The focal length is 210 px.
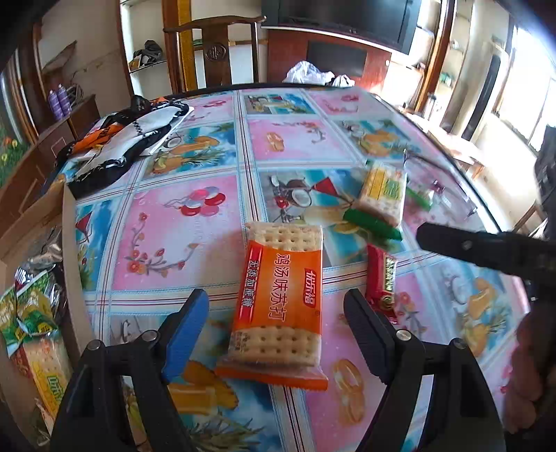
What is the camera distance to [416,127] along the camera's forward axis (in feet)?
1.13

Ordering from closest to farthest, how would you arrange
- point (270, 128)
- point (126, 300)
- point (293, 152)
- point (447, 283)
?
point (126, 300), point (447, 283), point (293, 152), point (270, 128)

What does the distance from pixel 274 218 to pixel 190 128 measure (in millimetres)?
238

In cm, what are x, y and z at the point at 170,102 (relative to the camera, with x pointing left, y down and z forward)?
(18.8, -23.4, 29.2)

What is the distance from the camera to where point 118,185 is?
22.2 centimetres

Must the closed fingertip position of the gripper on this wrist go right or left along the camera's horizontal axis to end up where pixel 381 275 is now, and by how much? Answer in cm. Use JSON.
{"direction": "right", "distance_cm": 8.2}

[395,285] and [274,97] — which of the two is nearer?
[395,285]

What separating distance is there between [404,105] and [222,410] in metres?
2.40

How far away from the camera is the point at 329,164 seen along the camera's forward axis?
253 mm

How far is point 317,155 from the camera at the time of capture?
263 mm

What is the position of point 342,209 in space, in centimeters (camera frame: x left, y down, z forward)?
(-6.7, -2.5, 21.0)

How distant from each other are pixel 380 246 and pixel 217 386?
18.1 cm

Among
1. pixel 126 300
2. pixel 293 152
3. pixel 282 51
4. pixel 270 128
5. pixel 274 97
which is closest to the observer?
pixel 126 300

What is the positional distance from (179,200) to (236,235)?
80 millimetres

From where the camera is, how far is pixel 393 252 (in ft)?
0.60

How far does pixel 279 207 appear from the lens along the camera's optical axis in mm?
205

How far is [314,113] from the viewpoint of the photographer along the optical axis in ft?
1.14

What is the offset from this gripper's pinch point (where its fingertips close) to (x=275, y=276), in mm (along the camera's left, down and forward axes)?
(1, -7, 8)

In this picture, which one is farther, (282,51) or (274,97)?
(282,51)

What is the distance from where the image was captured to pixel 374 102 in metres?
0.39

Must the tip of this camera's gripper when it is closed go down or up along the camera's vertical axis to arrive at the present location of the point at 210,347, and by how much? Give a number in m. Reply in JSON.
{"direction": "down", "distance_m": 0.045}

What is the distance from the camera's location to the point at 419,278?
16.7 centimetres

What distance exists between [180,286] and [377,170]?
0.779 feet

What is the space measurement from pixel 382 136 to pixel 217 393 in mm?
407

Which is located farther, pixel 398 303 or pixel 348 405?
pixel 398 303

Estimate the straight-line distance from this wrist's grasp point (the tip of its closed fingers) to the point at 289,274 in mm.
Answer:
15

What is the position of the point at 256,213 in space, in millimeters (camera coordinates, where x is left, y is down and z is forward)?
(19, -19, 199)
